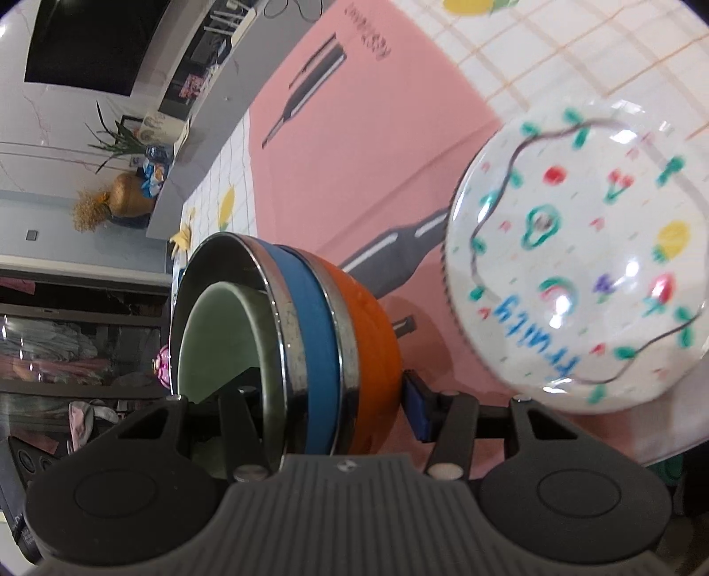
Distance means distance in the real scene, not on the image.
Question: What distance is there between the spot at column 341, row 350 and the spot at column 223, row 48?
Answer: The distance from the spot at column 341, row 350 to the spot at column 223, row 48 is 1.641 m.

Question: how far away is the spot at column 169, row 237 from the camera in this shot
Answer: By my estimate, the spot at column 169, row 237 is 2.175 m from the camera.

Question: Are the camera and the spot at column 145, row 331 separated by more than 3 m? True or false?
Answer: False.

